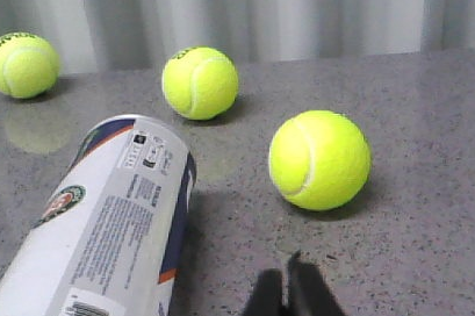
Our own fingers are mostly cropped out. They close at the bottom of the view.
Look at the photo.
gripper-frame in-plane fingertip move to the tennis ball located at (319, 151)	Right by 21 mm, then down by 52 mm.
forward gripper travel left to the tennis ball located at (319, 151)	233 mm.
